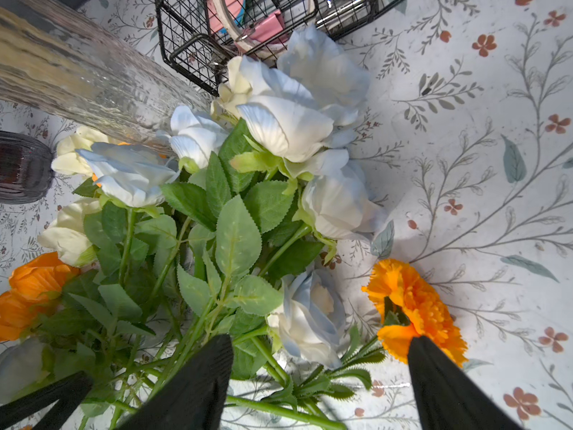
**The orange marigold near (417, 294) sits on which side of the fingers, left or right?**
I'd say right.

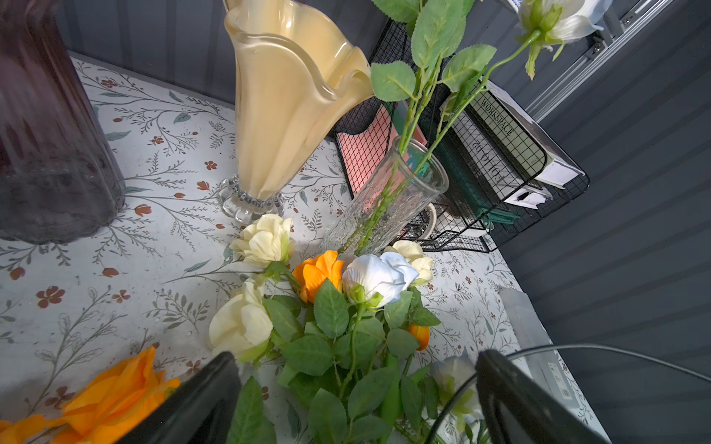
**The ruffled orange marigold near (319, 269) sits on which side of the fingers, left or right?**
I'd say left.

